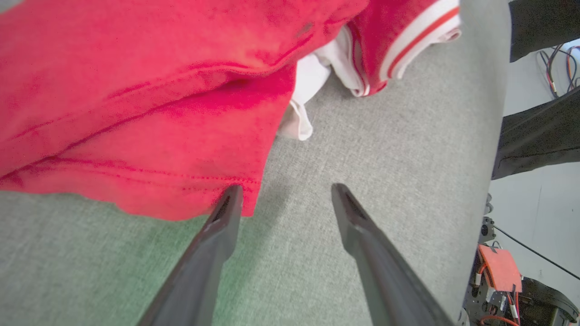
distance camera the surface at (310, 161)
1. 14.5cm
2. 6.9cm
1
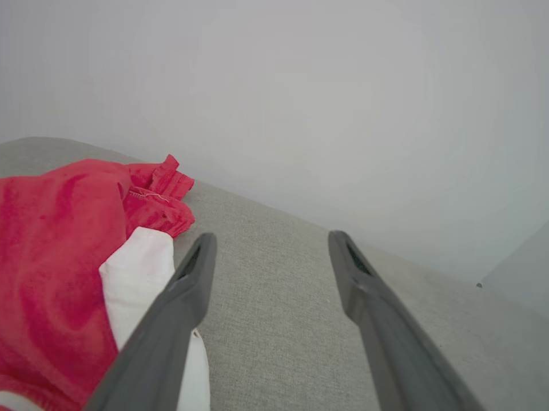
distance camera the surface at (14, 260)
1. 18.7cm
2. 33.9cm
1
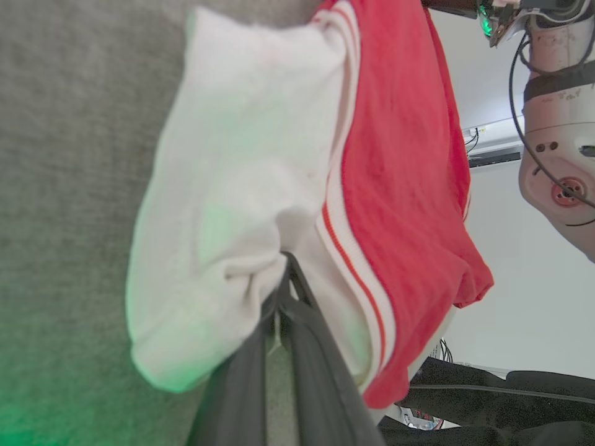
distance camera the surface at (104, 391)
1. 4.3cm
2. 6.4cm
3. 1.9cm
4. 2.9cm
2
